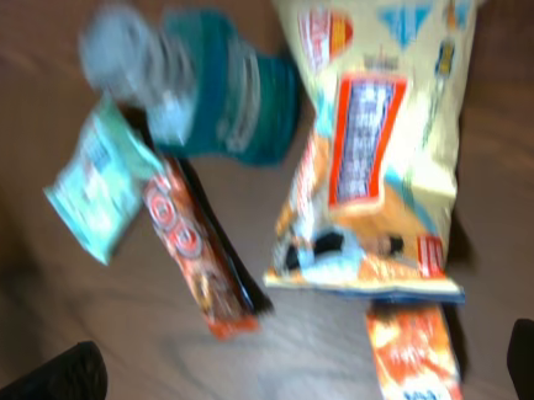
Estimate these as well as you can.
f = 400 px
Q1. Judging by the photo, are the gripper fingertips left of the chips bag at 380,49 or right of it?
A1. Left.

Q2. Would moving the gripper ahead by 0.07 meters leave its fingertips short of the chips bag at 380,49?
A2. Yep.

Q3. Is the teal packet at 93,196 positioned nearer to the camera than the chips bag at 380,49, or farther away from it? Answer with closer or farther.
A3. Farther.

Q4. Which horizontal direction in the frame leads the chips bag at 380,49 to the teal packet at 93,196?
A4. Left.

